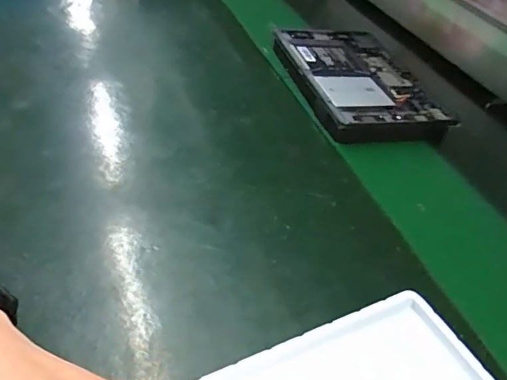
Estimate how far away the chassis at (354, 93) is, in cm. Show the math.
Edges: (273, 32), (458, 124)
Actual span ≈ 28.1 cm
Apparent span = √((458 - 273)² + (124 - 32)²) = 207 px
Focal length ≈ 450 px
Depth = focal length · actual span / apparent span = 450 · 28.1 / 207 = 61.1 cm
